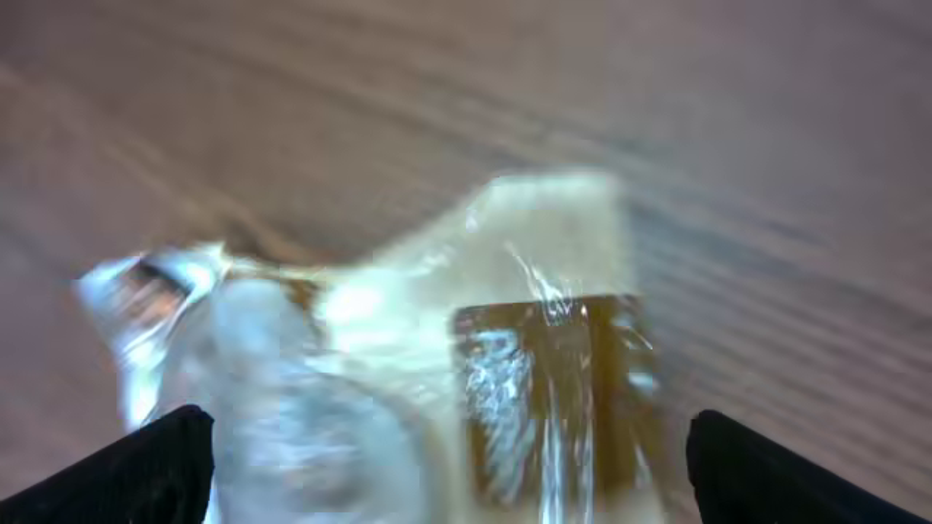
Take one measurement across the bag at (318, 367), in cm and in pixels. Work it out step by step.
Physical size ≈ 25.1 cm
Opposite edges: (123, 381), (650, 344)
Size in the image = √((650 − 123)² + (381 − 344)²) = 528 px
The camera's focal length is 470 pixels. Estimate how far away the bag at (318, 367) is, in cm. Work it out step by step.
Depth = focal length × physical size ÷ size in the image = 470 × 25.1 ÷ 528 = 22.3 cm
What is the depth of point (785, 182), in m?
0.191
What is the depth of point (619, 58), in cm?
20.3
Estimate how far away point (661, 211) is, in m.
0.198
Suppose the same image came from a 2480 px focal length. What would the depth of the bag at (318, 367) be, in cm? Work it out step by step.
Depth = focal length × physical size ÷ size in the image = 2480 × 25.1 ÷ 528 = 117.9 cm
